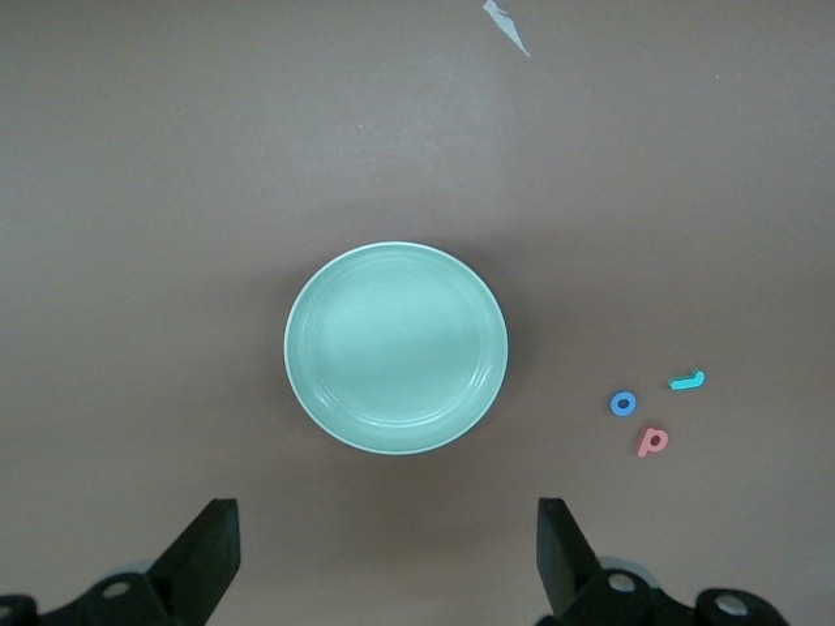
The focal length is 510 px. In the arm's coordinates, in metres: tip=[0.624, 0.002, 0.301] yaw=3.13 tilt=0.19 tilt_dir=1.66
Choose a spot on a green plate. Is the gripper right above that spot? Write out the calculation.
Green plate: at (395, 338)
Spot straight below the gripper: (403, 295)
Gap right in the picture: about -0.008 m
Gap up in the picture: about -0.040 m
Picture right, in the arm's axes = (cos(yaw), sin(yaw)) = (cos(3.13), sin(3.13)) = (-1.000, 0.012)
Picture up, in the arm's axes = (-sin(yaw), cos(yaw)) = (-0.012, -1.000)
Move = gap right * picture right + gap up * picture up = -0.008 * (-1.000, 0.012) + (-0.040) * (-0.012, -1.000) = (0.008, 0.040) m
Goal = tip + move = (0.624, 0.002) + (0.008, 0.040) = (0.632, 0.042) m
Distance to move = sqrt(0.008^2 + 0.040^2) = 0.041 m
Lined up (within 0.02 m)? 0.041 >= 0.02, so no
